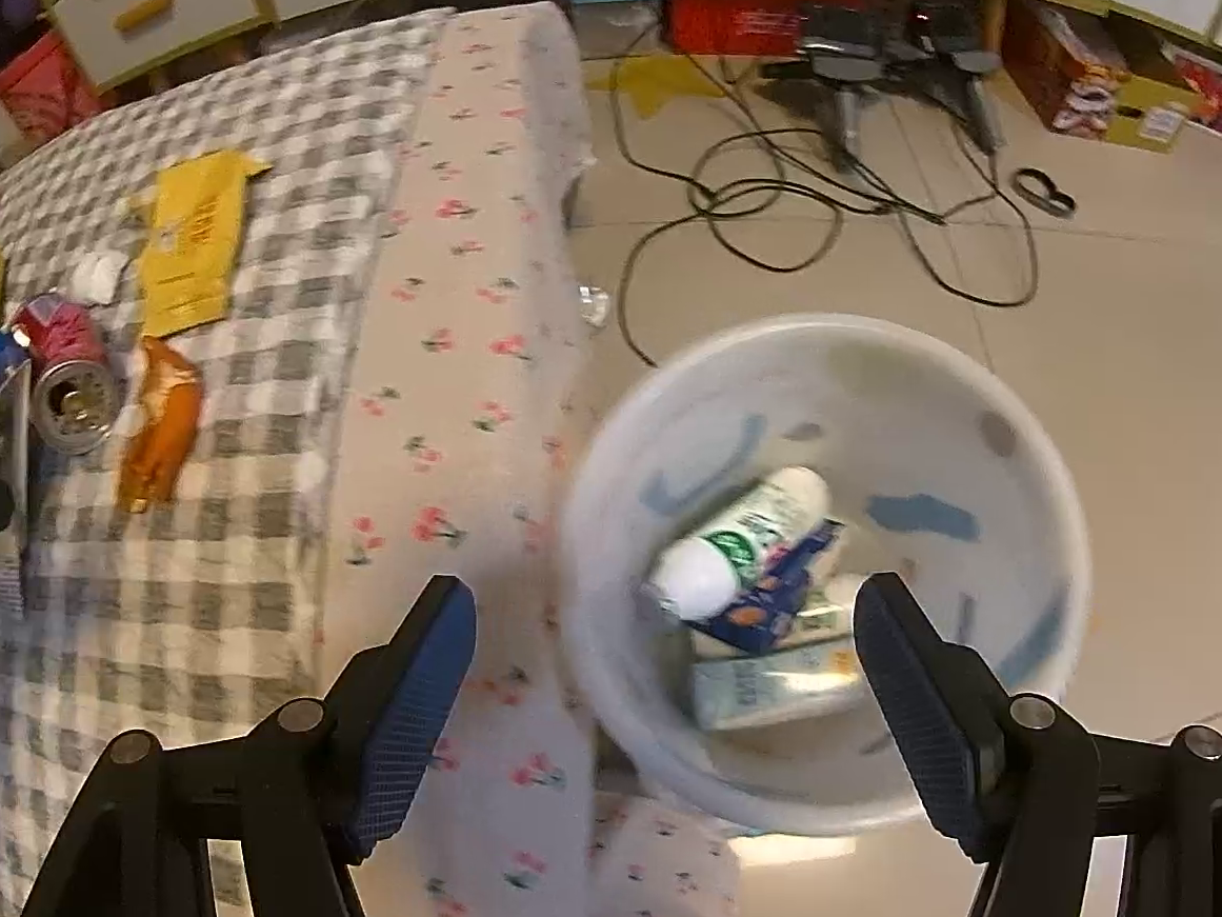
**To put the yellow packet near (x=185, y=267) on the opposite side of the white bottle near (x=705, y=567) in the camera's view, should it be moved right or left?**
Right

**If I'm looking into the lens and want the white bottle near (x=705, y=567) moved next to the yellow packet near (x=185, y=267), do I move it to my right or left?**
Right

